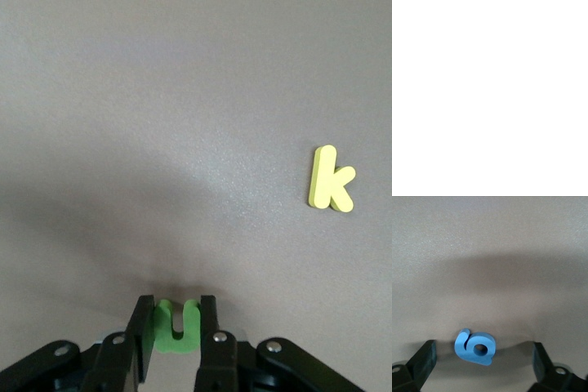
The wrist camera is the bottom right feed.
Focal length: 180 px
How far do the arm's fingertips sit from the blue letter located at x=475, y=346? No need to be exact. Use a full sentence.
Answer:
The separation between the fingertips and the blue letter located at x=475, y=346 measures 0.02m.
